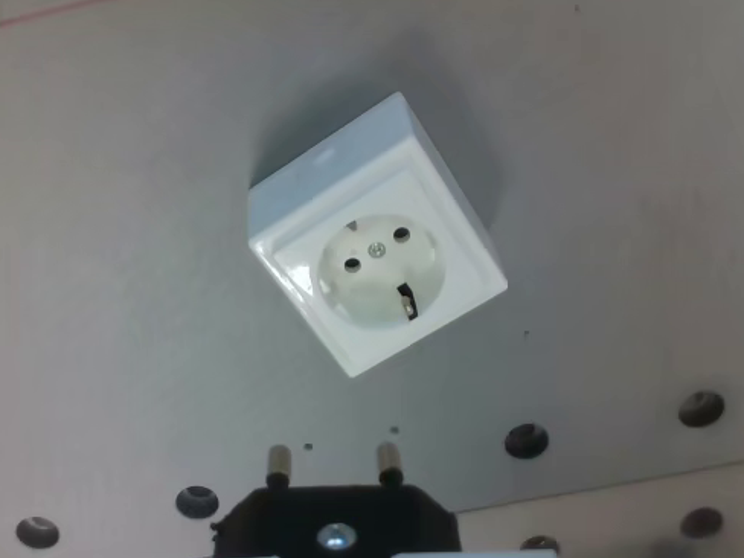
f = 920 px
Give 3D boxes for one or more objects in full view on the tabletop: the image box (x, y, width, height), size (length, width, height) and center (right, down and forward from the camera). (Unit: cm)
- white power socket: [249, 93, 259, 284], [6.1, 6.0, 5.3], [0.0, -1.6, 30.5] cm

